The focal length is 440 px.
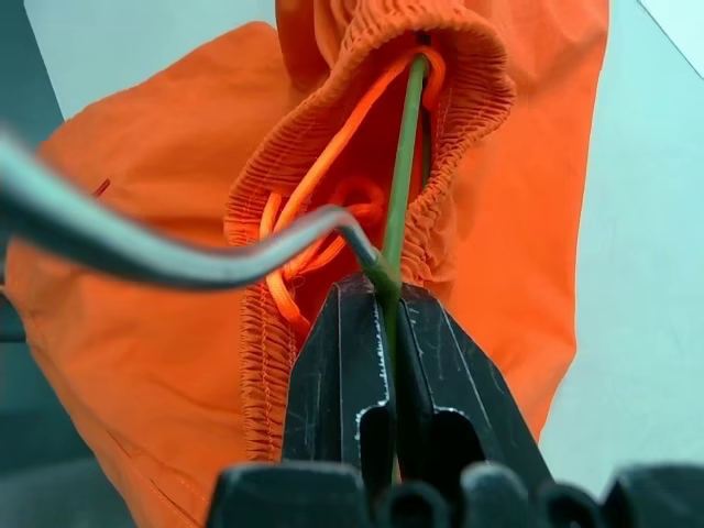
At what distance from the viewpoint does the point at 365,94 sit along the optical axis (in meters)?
0.11

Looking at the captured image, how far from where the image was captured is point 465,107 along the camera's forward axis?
114 millimetres

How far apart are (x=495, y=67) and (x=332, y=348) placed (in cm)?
8.6

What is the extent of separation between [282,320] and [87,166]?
0.599ft

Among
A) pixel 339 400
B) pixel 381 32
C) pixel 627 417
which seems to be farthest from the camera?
pixel 627 417

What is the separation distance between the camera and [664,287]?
252mm

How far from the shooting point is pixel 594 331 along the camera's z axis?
237mm

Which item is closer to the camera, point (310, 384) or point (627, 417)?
point (310, 384)

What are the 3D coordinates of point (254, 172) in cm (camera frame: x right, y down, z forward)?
(-2.7, -2.6, 12.6)

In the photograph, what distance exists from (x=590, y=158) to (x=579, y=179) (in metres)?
0.03

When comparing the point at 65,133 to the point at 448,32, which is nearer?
the point at 448,32

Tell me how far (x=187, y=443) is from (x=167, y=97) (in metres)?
0.19

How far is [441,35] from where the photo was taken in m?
0.11

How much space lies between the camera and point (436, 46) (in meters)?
0.11

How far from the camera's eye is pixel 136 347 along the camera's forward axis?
0.579 feet

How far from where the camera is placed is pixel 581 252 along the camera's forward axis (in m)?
0.25

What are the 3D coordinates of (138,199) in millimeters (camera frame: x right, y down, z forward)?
(-109, -33, 224)
